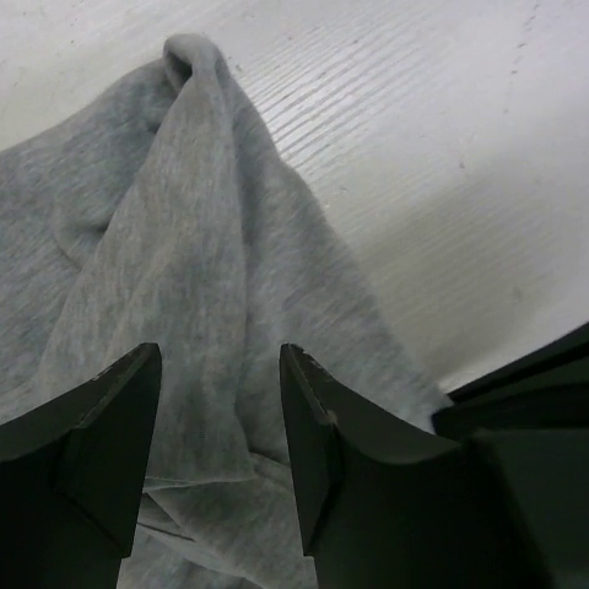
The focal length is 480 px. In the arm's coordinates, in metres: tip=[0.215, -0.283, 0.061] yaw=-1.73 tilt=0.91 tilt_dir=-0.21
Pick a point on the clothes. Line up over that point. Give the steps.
Clothes: at (180, 221)
Going straight down, the gripper lands at: (216, 351)
Offset right in the picture ≈ -0.012 m
Offset up in the picture ≈ 0.044 m
Picture right, in the arm's axes = (cos(yaw), sin(yaw)) = (cos(-1.73), sin(-1.73)) = (-0.159, -0.987)
Picture up, in the arm's axes = (-sin(yaw), cos(yaw)) = (0.987, -0.159)
Move = offset right × picture right + offset up × picture up = -0.012 × (-0.159, -0.987) + 0.044 × (0.987, -0.159) = (0.045, 0.005) m
Goal = tip + move = (0.215, -0.283) + (0.045, 0.005) = (0.260, -0.278) m
Distance to move = √(0.045² + 0.005²) = 0.045 m
Lined up to begin with (within 0.02 m)? 0.045 ≥ 0.02, so no
